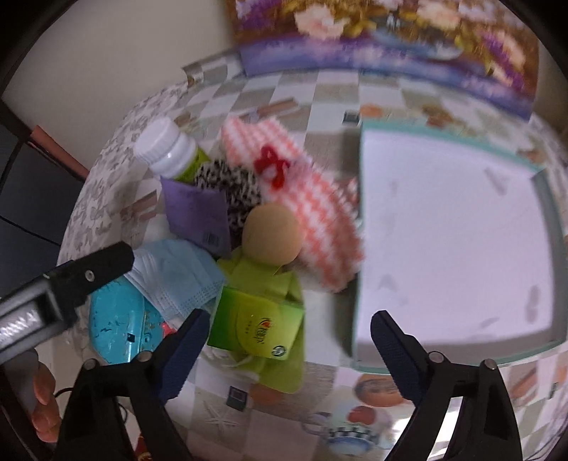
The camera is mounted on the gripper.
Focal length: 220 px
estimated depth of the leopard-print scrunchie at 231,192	18.1 cm.
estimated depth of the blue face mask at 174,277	15.2 cm.
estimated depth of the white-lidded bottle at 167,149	16.4 cm.
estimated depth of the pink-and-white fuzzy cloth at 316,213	19.4 cm.
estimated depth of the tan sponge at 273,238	16.6 cm.
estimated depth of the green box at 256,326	14.4 cm.
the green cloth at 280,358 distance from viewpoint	15.4 cm.
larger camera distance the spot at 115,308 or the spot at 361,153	The spot at 361,153.
